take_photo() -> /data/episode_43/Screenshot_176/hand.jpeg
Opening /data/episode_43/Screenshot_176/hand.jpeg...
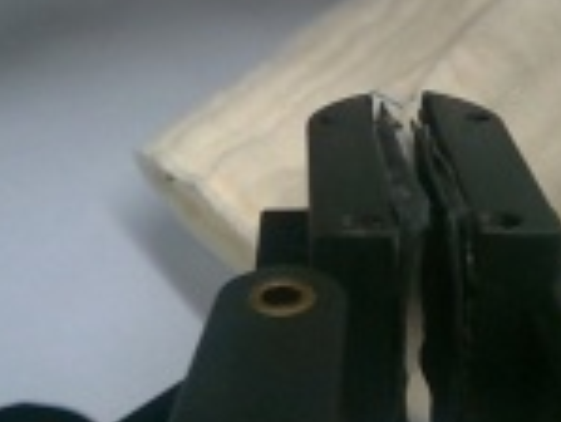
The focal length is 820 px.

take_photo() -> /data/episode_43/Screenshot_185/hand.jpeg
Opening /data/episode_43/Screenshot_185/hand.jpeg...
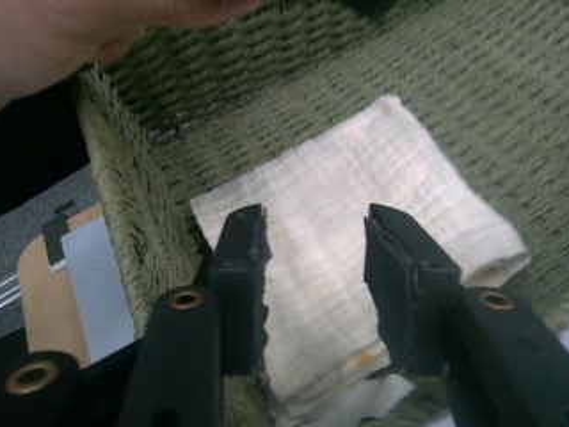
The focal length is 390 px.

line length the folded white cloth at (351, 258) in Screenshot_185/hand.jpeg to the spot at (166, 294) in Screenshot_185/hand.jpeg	0.15 meters
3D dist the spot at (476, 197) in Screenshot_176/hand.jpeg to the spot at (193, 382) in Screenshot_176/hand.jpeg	0.03 meters
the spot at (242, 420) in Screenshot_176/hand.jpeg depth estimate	0.06 meters
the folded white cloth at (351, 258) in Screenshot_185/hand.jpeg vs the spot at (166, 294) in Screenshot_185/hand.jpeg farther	the folded white cloth at (351, 258) in Screenshot_185/hand.jpeg
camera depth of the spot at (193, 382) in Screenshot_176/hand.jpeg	0.06 meters
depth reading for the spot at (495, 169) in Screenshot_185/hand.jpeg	0.24 meters
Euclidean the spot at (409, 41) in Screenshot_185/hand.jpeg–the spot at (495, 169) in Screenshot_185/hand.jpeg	0.15 meters
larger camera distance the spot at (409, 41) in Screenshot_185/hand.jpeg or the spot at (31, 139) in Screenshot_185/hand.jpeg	the spot at (31, 139) in Screenshot_185/hand.jpeg
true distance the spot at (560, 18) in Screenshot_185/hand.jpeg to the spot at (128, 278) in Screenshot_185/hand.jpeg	0.37 meters
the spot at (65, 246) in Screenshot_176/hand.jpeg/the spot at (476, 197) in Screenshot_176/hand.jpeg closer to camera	the spot at (476, 197) in Screenshot_176/hand.jpeg
